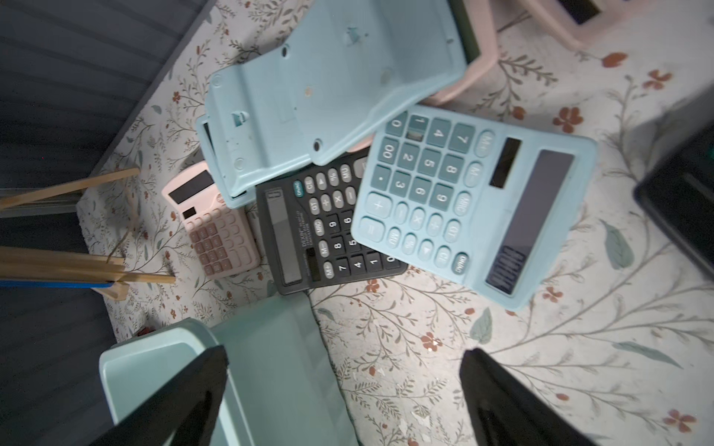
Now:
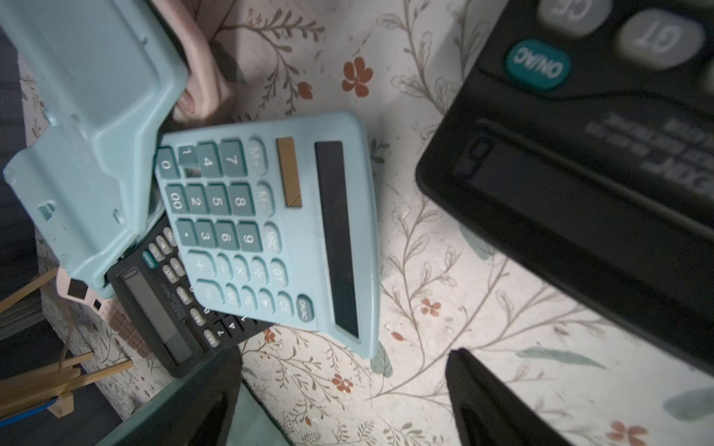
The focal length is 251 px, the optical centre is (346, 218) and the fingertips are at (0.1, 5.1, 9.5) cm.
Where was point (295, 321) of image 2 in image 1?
[445, 272]
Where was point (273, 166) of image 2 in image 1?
[494, 154]
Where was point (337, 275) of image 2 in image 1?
[509, 245]
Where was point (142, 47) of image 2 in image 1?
[446, 44]
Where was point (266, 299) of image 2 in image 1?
[429, 247]
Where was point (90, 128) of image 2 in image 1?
[399, 82]
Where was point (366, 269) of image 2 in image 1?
[551, 244]
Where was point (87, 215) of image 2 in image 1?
[269, 135]
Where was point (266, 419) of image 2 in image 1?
[327, 361]
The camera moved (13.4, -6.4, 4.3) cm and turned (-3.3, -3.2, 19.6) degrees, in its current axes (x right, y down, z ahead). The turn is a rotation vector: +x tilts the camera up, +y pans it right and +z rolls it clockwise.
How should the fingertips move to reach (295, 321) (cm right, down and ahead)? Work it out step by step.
Match in image 1: (445, 272)
Lens distortion: small
Without the rotation = (445, 272) rotated by (3.3, 3.2, -19.6) degrees = (471, 219)
Shift in x = 471 - 295 = 176 px
Pixels from centre = 471 - 346 = 125 px
Depth = (focal length * move right - pixels from centre * move ahead) / shift = (251 * 13.4 - 125 * 4.3) / 176 = (3363.4 - 537.5) / 176 = 2825.9 / 176 = 16.1 cm
Right of the camera ≈ -3.2 cm
Down from the camera ≈ 6.1 cm
From the fingertips = (right, down, depth) - fingertips = (-3.2, 6.1, 16.1) - (0.1, 5.1, 9.5) = (-3.3, 1.0, 6.6) cm
Would closing now pinch that exact spot? no
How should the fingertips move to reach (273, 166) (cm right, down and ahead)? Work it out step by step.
Match in image 1: (494, 154)
Lens distortion: small
Without the rotation = (494, 154) rotated by (3.3, 3.2, -19.6) degrees = (482, 85)
Shift in x = 482 - 273 = 209 px
Pixels from centre = 482 - 346 = 136 px
Depth = (focal length * move right - pixels from centre * move ahead) / shift = (251 * 13.4 - 136 * 4.3) / 209 = (3363.4 - 584.8) / 209 = 2778.6 / 209 = 13.3 cm
Right of the camera ≈ -3.8 cm
Down from the camera ≈ -2.6 cm
From the fingertips = (right, down, depth) - fingertips = (-3.8, -2.6, 13.3) - (0.1, 5.1, 9.5) = (-3.9, -7.7, 3.8) cm
Would closing now pinch that exact spot? no
